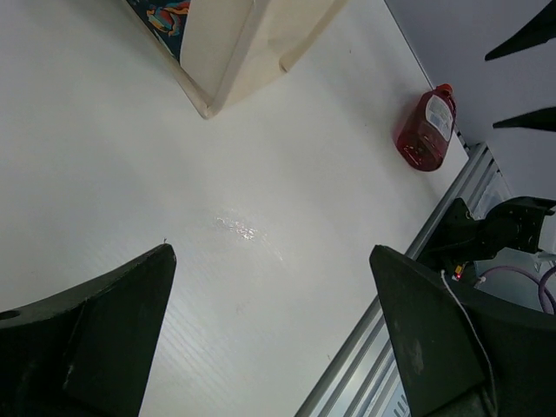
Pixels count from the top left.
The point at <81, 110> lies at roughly 0.289 m from the camera.
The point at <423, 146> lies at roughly 0.514 m from the camera.
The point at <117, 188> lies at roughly 0.293 m from the camera.
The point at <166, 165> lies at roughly 0.322 m from the camera.
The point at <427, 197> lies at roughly 0.565 m from the camera.
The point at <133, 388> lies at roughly 0.106 m from the camera.
